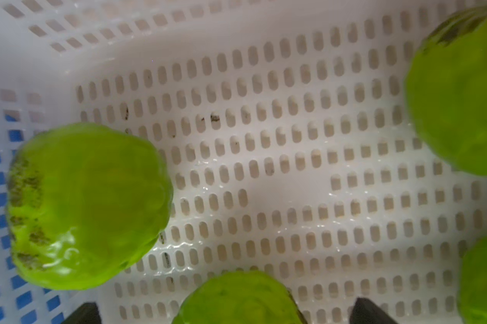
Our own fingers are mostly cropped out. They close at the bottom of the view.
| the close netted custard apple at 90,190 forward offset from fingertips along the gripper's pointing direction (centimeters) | 3 |
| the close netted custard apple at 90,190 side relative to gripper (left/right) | left |
